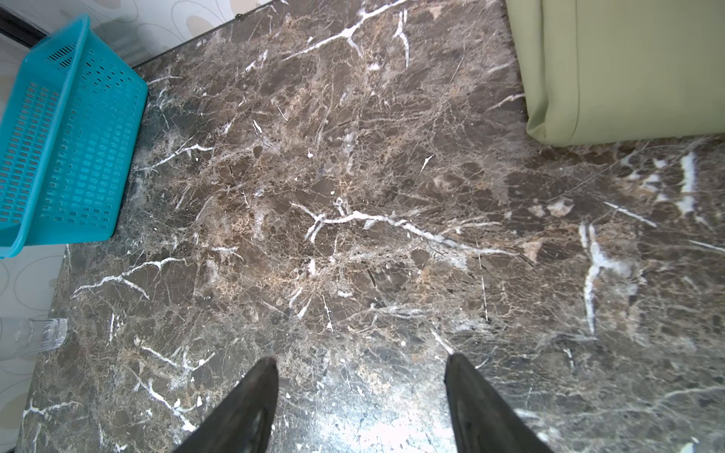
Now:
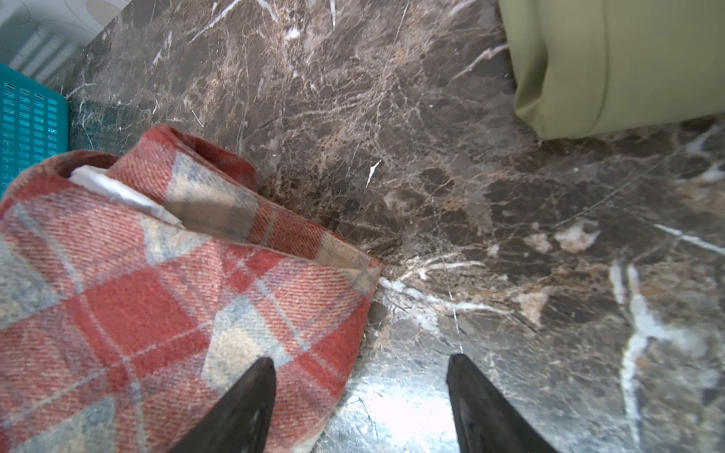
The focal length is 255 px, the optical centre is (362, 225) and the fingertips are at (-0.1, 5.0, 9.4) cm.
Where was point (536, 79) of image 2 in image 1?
[541, 113]
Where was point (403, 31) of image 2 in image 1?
[456, 77]
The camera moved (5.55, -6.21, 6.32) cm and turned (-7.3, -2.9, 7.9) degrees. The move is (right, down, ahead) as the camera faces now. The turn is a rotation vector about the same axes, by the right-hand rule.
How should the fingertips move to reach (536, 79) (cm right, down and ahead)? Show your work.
Same point in image 1: (541, 113)
Lens distortion: small, but non-square pixels can throw off triangulation
Depth by eye ≈ 11.2 cm
Right of the camera ≈ 7.7 cm
Down from the camera ≈ -6.0 cm
Offset = (right, down, depth) − fingertips = (7.7, -6.0, 11.2) − (-0.1, 5.0, 9.4) = (7.8, -11.0, 1.8) cm
Between the fingers? no
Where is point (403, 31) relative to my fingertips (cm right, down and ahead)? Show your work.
Same point in image 1: (456, 77)
Lens distortion: small
Without the rotation = (456, 77) rotated by (7.3, 2.9, -7.9) degrees = (454, 12)
Parallax in x = 454 − 403 = 51 px
Pixels from centre = 454 − 362 = 92 px
Depth = (focal length × move right − pixels from centre × move ahead) / parallax = (255 × 5.55 − 92 × 6.32) / 51 = (1415.25 − 581.44) / 51 = 833.81 / 51 = 16.3 cm
Right of the camera ≈ 2.7 cm
Down from the camera ≈ -11.7 cm
Offset = (right, down, depth) − fingertips = (2.7, -11.7, 16.3) − (-0.1, 5.0, 9.4) = (2.8, -16.7, 6.9) cm
Between the fingers? no
